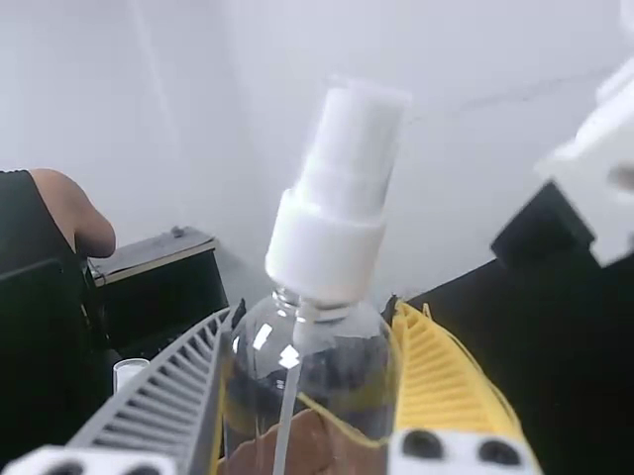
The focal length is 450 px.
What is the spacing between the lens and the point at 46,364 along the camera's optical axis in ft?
2.068

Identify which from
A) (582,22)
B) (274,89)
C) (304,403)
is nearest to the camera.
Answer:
(304,403)

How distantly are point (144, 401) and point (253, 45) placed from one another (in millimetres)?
1183

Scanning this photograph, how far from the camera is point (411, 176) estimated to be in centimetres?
93.1

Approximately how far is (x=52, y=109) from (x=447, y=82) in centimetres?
113.9

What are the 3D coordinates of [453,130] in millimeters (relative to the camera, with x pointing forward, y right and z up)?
(821, 272, 186)

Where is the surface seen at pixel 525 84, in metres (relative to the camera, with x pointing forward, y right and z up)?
(0.698, 0.342, 0.228)

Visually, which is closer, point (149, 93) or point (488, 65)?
point (488, 65)

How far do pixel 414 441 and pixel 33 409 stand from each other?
0.715 meters

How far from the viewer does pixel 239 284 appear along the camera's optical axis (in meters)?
1.592

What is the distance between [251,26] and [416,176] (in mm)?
584

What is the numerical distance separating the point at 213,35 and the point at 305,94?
358mm

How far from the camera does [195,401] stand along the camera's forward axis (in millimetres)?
90

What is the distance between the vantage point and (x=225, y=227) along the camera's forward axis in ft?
4.906

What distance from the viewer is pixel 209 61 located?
125.9cm

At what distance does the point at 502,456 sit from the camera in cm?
7.4

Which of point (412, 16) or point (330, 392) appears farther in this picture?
point (412, 16)

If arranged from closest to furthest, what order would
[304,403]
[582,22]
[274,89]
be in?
[304,403]
[582,22]
[274,89]

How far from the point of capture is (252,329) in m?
0.113

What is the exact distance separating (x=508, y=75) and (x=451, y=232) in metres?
0.315

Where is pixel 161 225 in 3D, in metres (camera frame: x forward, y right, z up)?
(1.523, -0.482, 0.023)

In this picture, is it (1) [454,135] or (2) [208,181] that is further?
(2) [208,181]

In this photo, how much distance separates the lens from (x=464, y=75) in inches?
30.32
